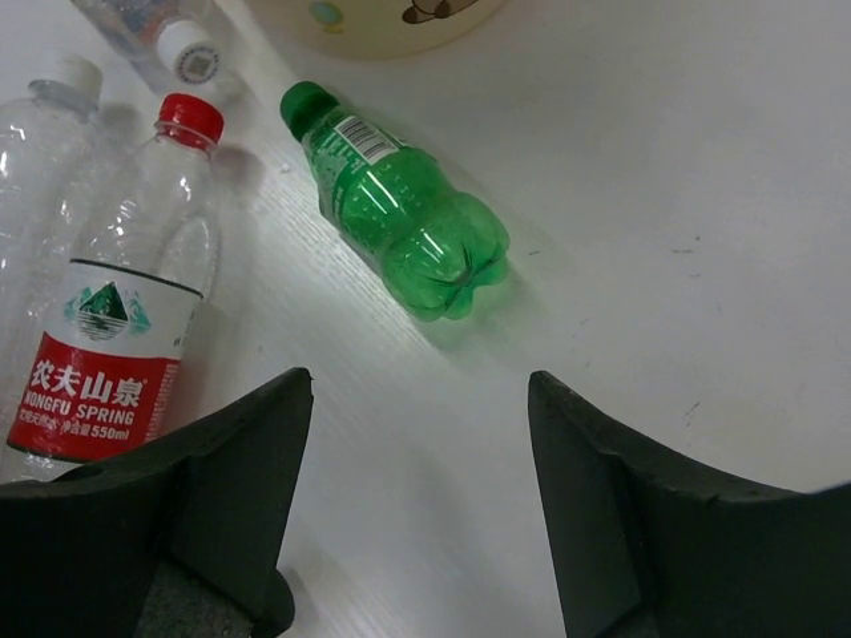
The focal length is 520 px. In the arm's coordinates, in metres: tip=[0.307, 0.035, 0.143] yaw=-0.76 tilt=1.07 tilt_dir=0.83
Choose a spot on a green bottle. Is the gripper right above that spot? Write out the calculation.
Green bottle: at (399, 219)
Going straight down, the gripper lands at: (440, 399)
Error right in the image ≈ -0.015 m
Error up in the image ≈ 0.077 m
Image right, in the arm's axes = (cos(yaw), sin(yaw)) = (cos(-0.76), sin(-0.76)) = (0.725, -0.689)
Image up, in the arm's axes = (-sin(yaw), cos(yaw)) = (0.689, 0.725)
Move = error right * image right + error up * image up = -0.015 * (0.725, -0.689) + 0.077 * (0.689, 0.725) = (0.042, 0.066) m
New position = tip + move = (0.307, 0.035) + (0.042, 0.066) = (0.349, 0.101) m
Length of the move = sqrt(0.042^2 + 0.066^2) = 0.078 m
Lined up (within 0.02 m)? 0.078 >= 0.02, so no
